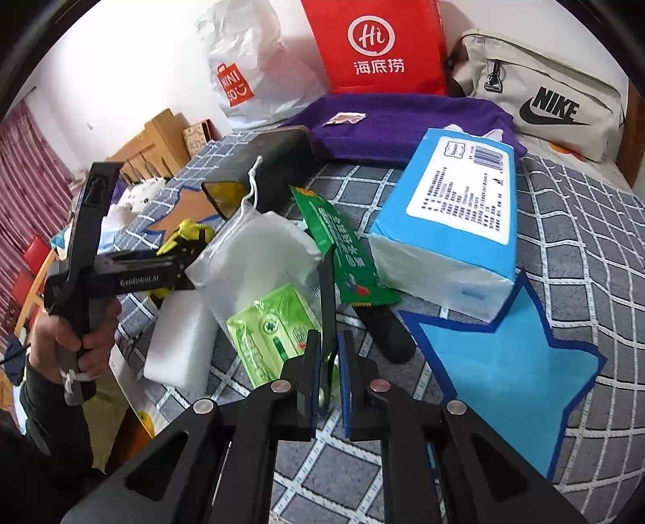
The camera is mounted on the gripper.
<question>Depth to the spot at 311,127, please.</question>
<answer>The depth is 37.5 centimetres.</answer>
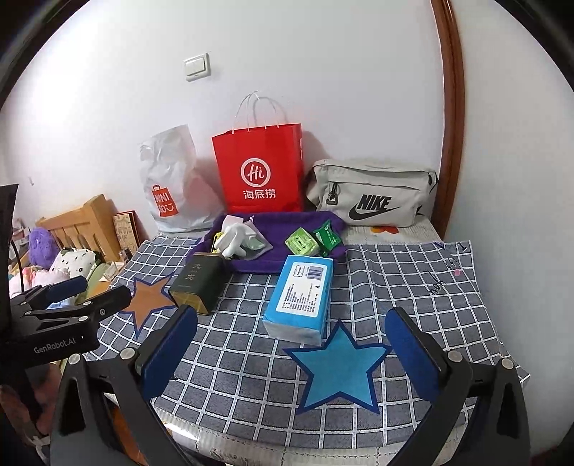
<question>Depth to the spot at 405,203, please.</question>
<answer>The depth is 54.4 centimetres.</answer>
